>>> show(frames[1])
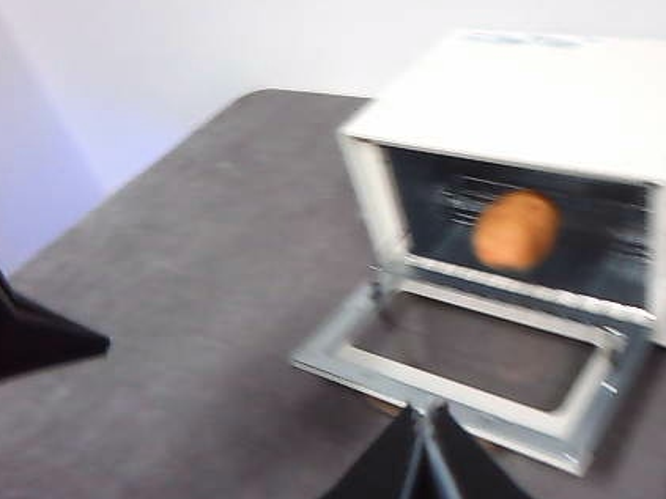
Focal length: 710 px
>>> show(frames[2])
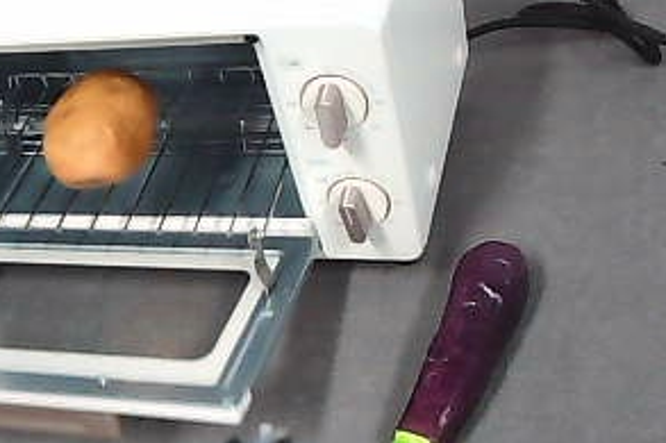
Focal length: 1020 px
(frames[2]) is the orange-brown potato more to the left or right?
left

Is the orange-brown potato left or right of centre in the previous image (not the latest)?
right

